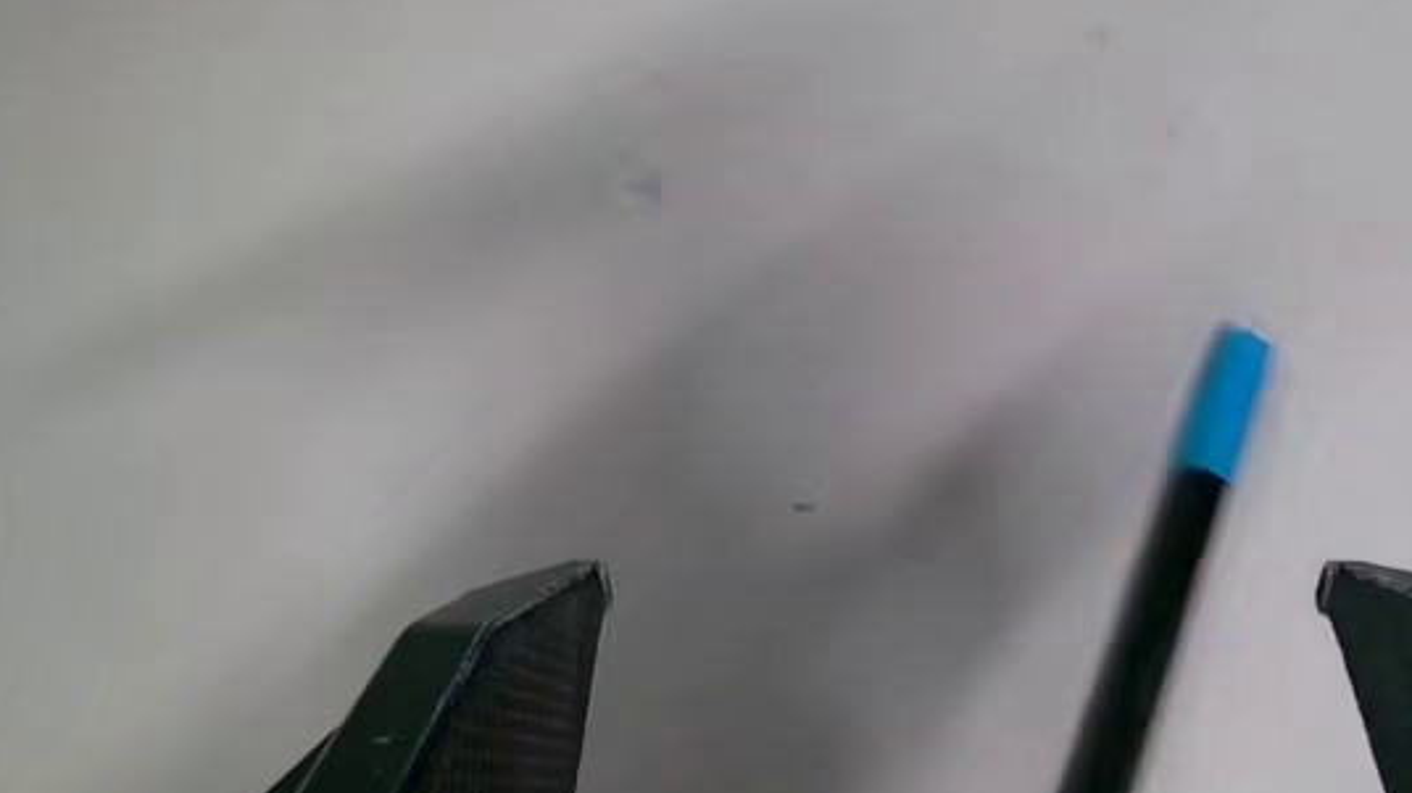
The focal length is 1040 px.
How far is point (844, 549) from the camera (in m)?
0.187
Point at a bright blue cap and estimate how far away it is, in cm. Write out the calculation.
Position in the image: (1236, 370)
Endpoints: (1194, 391), (1254, 411)
Apparent size = sqrt((1254 - 1194)^2 + (411 - 391)^2) = 63 px
Physical size ≈ 1.3 cm
Distance from the camera = focal length * physical size / apparent size = 1040 * 1.3 / 63 = 21.5 cm
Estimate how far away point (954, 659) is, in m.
0.186
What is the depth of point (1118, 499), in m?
0.206
